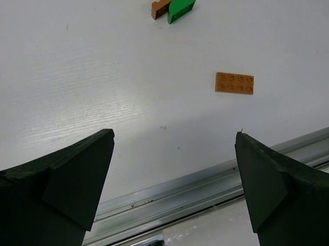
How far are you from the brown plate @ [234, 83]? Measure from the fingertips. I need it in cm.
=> 25cm
